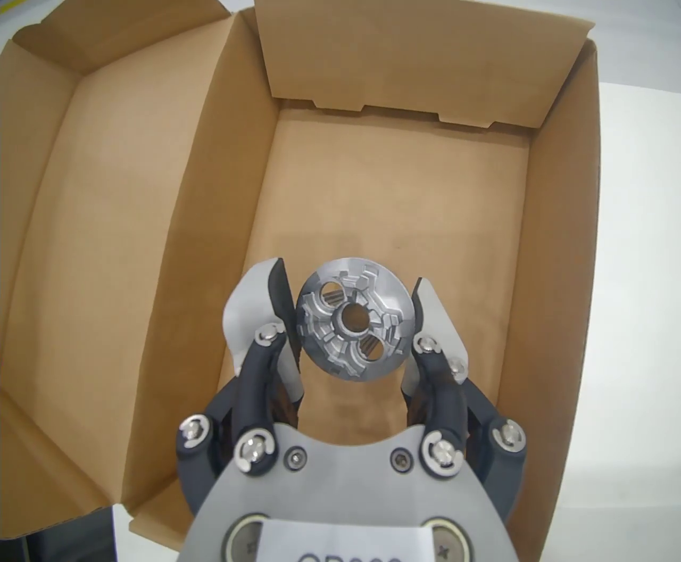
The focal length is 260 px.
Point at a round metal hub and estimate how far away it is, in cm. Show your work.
Position in the image: (351, 333)
Opposite edges: (356, 258), (356, 381)
Size in pixels = 381 - 258 = 123 px
Physical size ≈ 5.6 cm
Distance = focal length × physical size / size in pixels = 260 × 5.6 / 123 = 11.8 cm
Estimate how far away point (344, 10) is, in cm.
13.9
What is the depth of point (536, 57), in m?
0.135
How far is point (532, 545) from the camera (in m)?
0.117
